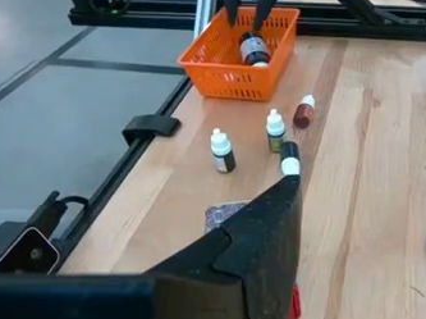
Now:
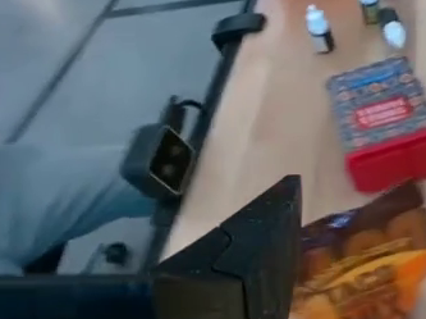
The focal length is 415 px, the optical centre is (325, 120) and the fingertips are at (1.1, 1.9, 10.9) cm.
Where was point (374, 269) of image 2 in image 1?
out of view
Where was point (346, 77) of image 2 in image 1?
[223, 211]
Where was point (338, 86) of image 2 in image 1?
[214, 218]
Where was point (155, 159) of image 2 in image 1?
[3, 262]
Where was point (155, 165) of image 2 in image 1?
[2, 269]
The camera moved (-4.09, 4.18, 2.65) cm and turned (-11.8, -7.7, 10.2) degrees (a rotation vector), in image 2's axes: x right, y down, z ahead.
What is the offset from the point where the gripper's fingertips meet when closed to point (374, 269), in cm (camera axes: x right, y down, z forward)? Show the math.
In image 1: out of view, so can't triangulate
Estimated depth: about 16.5 cm
Right of the camera = (x - centre x) * depth / focal length = (374 - 325) * 16.5 / 415 = 1.9 cm
Down from the camera = (y - centre y) * depth / focal length = (269 - 120) * 16.5 / 415 = 5.9 cm
Offset = (right, down, depth) - fingertips = (1.9, 5.9, 16.5) - (1.1, 1.9, 10.9) = (0.8, 4.0, 5.6) cm
Between the fingers? no
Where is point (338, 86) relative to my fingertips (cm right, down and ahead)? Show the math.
In image 1: (214, 218)
Lens distortion: small
With the camera's turn undone = (214, 218) rotated by (11.8, 7.7, -10.2) degrees = (285, 142)
Disparity in y = 142 - 86 = 56 px
Pixels from centre = 142 - 120 = 22 px
Depth = (focal length * move down - pixels from centre * move ahead) / disparity = (415 * 4.18 - 22 * 2.65) / 56 = (1734.7 - 58.3) / 56 = 1676.4 / 56 = 29.9 cm
Right of the camera = (x - centre x) * depth / focal length = (338 - 325) * 29.9 / 415 = 0.9 cm
Down from the camera = (y - centre y) * depth / focal length = (86 - 120) * 29.9 / 415 = -2.4 cm
Offset = (right, down, depth) - fingertips = (0.9, -2.4, 29.9) - (1.1, 1.9, 10.9) = (-0.2, -4.3, 19.0) cm
Between the fingers? no
